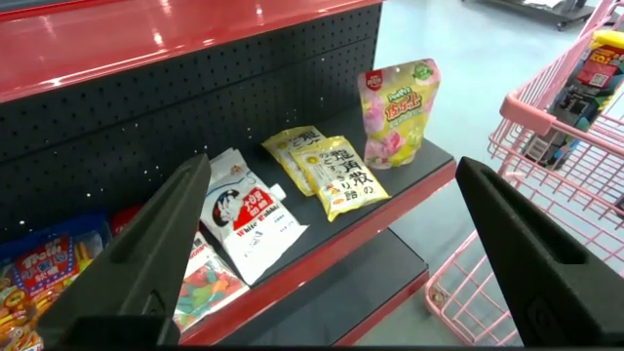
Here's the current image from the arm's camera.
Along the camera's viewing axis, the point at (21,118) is 443 mm out.
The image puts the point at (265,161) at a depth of 679 mm.
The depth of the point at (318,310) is 840 mm.
